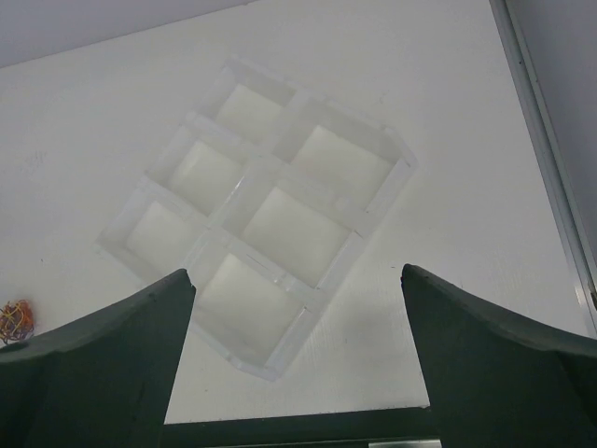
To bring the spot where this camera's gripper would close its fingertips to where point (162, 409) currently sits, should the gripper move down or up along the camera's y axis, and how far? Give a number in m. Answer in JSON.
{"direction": "down", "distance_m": 0.040}

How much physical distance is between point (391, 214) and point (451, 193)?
3.50 inches

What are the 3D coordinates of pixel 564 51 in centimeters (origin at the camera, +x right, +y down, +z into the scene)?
(35.9, -24.0, 48.8)

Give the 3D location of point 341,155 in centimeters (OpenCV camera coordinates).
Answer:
(6.5, -11.3, 55.7)

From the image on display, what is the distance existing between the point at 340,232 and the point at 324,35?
0.347 metres

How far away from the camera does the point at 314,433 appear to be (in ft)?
1.584

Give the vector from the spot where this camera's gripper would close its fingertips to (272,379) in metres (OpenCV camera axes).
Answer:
(-0.034, 0.179, 0.326)

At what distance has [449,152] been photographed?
0.533 meters

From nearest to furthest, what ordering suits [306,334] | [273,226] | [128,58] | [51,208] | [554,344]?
[554,344] < [306,334] < [273,226] < [51,208] < [128,58]

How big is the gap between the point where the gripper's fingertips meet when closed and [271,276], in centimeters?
31.7

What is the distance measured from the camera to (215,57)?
65.0 centimetres

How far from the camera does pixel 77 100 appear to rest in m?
0.689

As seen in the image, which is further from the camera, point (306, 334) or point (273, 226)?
point (273, 226)

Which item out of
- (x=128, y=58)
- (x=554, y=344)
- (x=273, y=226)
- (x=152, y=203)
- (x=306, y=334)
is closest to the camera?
(x=554, y=344)

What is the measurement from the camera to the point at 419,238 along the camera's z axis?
513 mm

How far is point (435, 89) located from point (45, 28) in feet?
2.325

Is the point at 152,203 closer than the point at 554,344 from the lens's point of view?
No

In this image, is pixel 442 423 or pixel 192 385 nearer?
pixel 442 423

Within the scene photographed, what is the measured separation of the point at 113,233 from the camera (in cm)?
57.4

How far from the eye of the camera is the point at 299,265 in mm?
533

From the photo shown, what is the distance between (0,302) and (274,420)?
51.4 centimetres

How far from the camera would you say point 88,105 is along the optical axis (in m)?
0.681

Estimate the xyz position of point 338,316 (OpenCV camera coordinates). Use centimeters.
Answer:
(5.4, 12.3, 51.0)

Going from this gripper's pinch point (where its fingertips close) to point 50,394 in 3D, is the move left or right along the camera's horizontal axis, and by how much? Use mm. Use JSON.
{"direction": "left", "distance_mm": 43}

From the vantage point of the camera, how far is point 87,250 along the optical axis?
610 mm

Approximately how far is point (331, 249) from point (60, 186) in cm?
50.6

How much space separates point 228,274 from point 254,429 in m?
0.219
